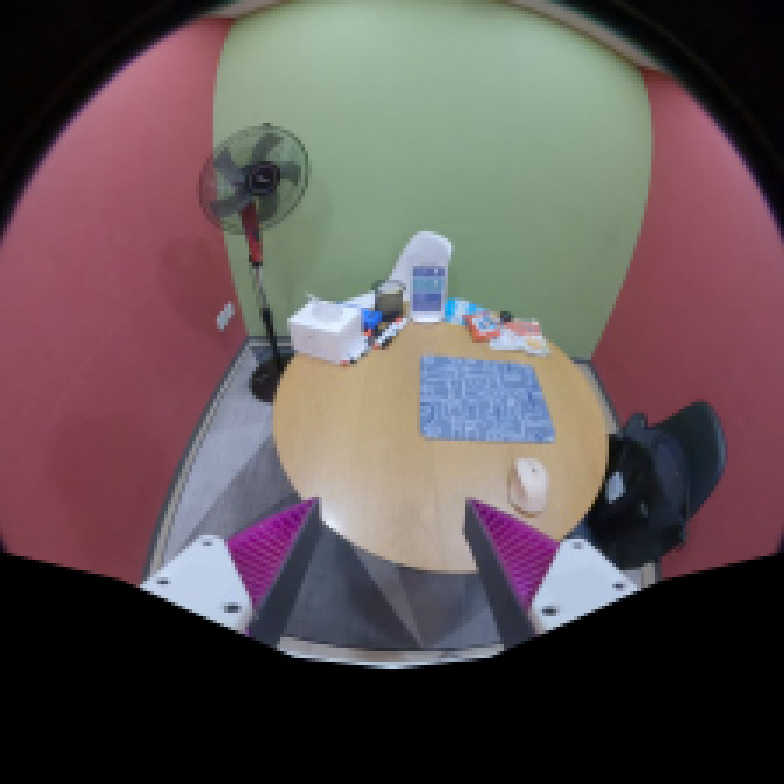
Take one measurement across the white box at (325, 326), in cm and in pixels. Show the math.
Actual size ≈ 13.6 cm
Edges: (319, 360), (330, 305)
Size in the image = √((330 − 319)² + (360 − 305)²) = 56 px
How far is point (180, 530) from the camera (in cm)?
102.8
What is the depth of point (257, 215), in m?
0.972
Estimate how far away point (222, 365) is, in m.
1.634
